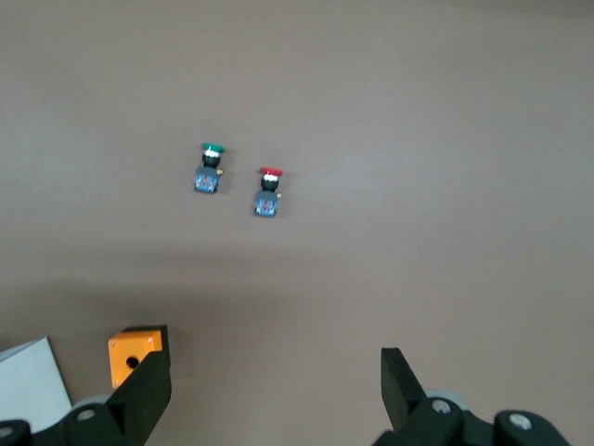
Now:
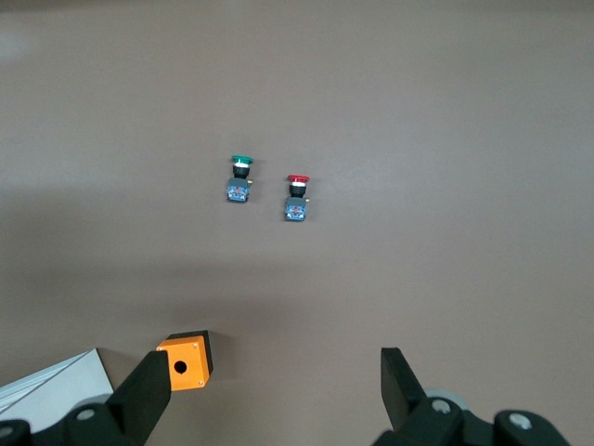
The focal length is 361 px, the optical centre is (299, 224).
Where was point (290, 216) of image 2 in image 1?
[259, 210]
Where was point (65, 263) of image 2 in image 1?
[17, 245]
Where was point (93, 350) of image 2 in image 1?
[43, 340]
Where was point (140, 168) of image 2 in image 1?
[104, 149]
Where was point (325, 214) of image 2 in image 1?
[297, 211]
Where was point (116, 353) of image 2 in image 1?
[67, 344]
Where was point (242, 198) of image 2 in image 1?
[210, 188]
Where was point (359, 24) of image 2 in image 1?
[346, 12]
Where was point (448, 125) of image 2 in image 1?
[432, 127]
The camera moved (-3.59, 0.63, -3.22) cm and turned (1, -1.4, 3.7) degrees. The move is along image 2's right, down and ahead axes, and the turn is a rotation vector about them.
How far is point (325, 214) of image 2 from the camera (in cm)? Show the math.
Match in image 1: (297, 211)
Lens distortion: small
Without the rotation = (297, 211) rotated by (-1, 1.4, -3.7) degrees = (305, 217)
Parallax in x = 305 - 325 = -20 px
Pixels from centre = 305 - 299 = 6 px
Depth = (focal length * move right - pixels from centre * move ahead) / parallax = (361 * (-3.59) - 6 * (-3.22)) / (-20) = (-1295.99 - (-19.32)) / (-20) = -1276.67 / (-20) = 63.8 cm
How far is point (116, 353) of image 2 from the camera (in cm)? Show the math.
Match in image 1: (67, 344)
Lens distortion: small
Without the rotation = (67, 344) rotated by (-1, 1.4, -3.7) degrees = (86, 364)
Parallax in x = 86 - 116 = -30 px
Pixels from centre = 86 - 299 = -213 px
Depth = (focal length * move right - pixels from centre * move ahead) / parallax = (361 * (-3.59) - (-213) * (-3.22)) / (-30) = (-1295.99 - 685.86) / (-30) = -1981.85 / (-30) = 66.1 cm
